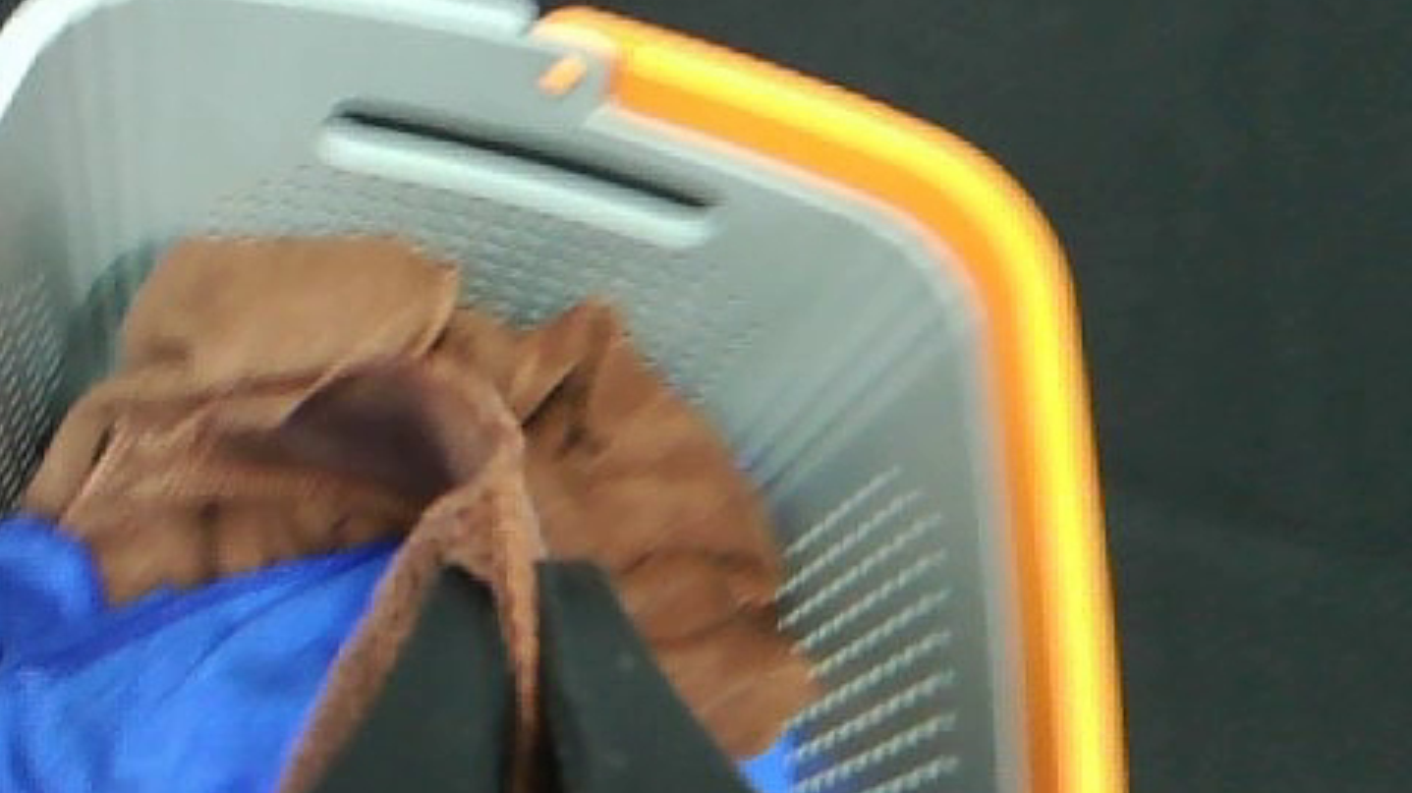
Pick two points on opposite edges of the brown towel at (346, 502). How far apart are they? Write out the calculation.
Physical size ≈ 21.0 cm
Edge pixels: (46, 515), (750, 486)
Size in the image = √((750 - 46)² + (515 - 486)²) = 705 px
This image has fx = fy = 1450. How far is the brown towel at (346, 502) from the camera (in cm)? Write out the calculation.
Depth = focal length · physical size / size in the image = 1450 · 21.0 / 705 = 43.2 cm
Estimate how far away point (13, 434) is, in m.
0.41
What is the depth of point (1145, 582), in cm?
54.6
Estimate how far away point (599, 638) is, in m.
0.10
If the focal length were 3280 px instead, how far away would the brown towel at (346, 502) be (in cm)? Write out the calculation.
Depth = focal length · physical size / size in the image = 3280 · 21.0 / 705 = 97.7 cm
